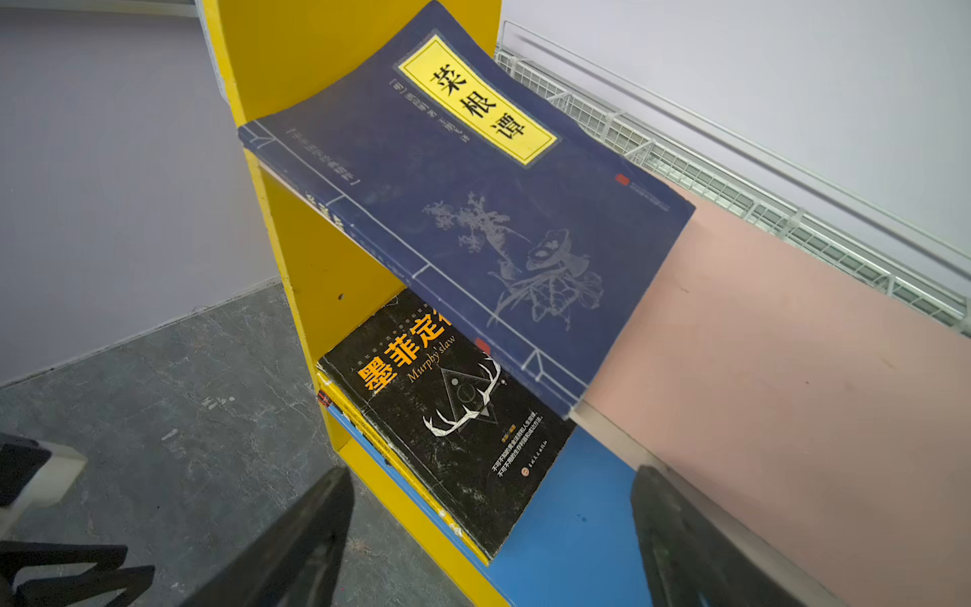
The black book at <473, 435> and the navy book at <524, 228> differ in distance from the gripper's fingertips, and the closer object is the navy book.
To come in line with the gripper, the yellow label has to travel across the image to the right.
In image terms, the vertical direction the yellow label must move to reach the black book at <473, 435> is down.
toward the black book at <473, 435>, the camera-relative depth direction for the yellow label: farther
